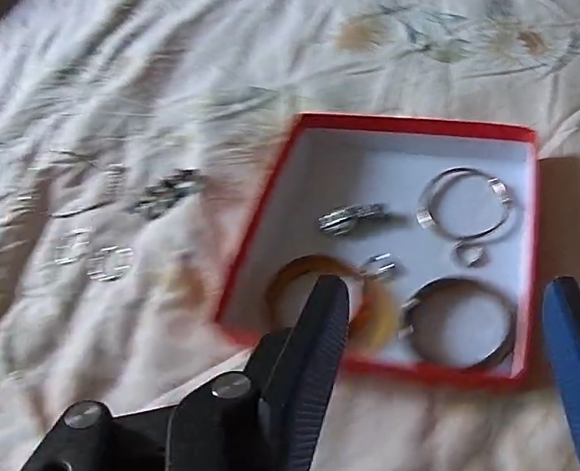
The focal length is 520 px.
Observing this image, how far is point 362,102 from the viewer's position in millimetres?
493

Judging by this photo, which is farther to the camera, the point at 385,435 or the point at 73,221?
the point at 73,221

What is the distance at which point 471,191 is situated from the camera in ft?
1.281

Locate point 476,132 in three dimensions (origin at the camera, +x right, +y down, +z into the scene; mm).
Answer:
(149, -82, 388)

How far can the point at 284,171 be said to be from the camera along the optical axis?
43.2 centimetres

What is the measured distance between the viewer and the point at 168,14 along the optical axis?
2.551ft

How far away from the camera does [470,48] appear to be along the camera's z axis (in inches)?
19.81

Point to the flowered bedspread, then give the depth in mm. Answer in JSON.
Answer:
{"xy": [476, 22], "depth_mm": 535}

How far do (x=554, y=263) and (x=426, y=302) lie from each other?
0.311 feet

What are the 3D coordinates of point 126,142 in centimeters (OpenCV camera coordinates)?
(-19.2, -9.8, 56.5)

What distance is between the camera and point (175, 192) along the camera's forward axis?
48.5 cm

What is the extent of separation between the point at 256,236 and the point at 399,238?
0.359 ft

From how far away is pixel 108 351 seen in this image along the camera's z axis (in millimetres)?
409

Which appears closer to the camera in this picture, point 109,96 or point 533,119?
point 533,119

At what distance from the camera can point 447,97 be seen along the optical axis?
0.458 m

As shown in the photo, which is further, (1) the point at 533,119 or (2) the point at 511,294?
(1) the point at 533,119

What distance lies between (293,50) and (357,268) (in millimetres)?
330

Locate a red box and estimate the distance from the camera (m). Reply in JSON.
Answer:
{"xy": [417, 126], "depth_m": 0.406}

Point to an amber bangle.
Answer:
[290, 275]

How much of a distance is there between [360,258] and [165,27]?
21.68 inches
